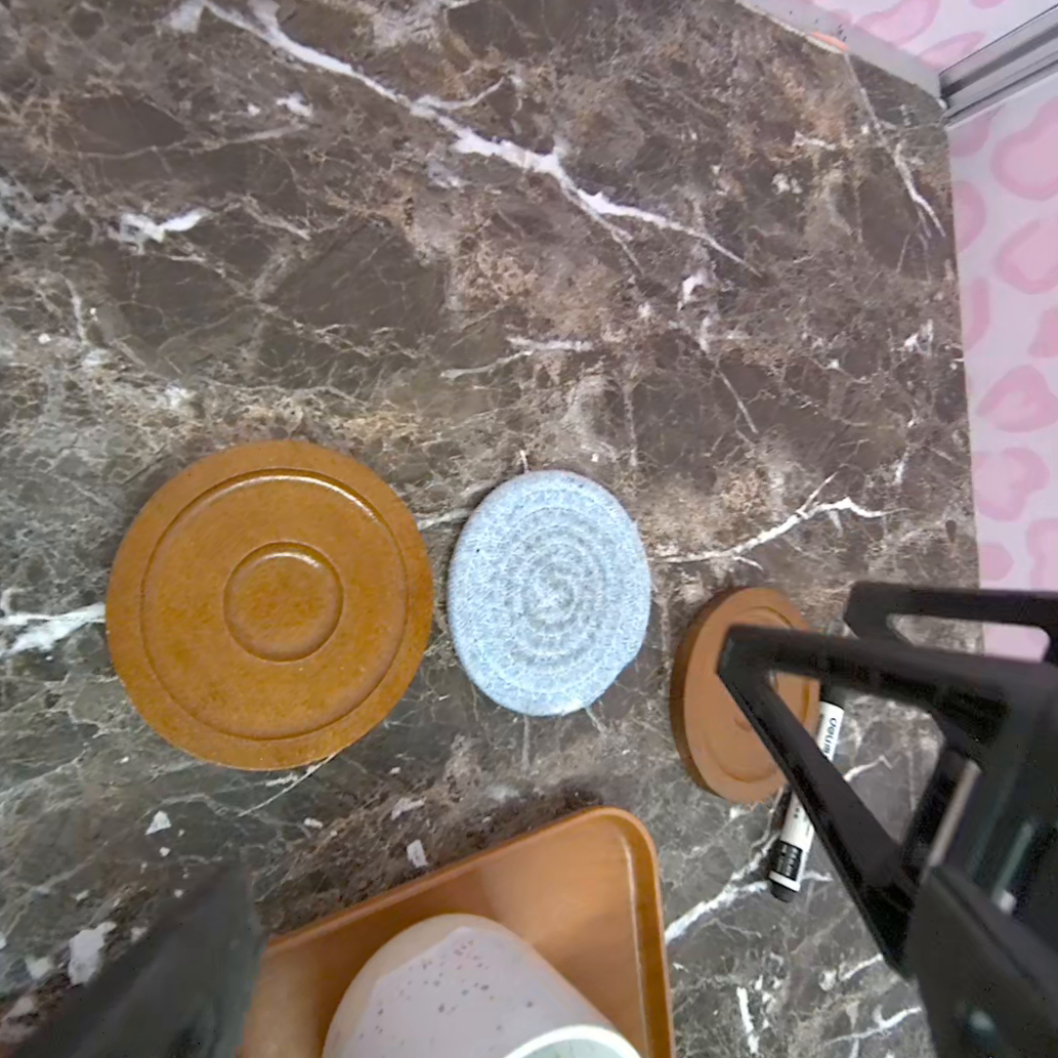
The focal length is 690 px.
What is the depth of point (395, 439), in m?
0.283
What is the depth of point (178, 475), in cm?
22.9
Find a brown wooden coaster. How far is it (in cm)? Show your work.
Position in the image: (272, 579)
Edge pixels: (199, 462), (341, 748)
Span in the image = √((341 - 199)² + (748 - 462)²) = 319 px
Real span ≈ 10.7 cm
Distance = focal length · real span / span in the image = 690 · 10.7 / 319 = 23.1 cm
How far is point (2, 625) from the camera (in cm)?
21.0
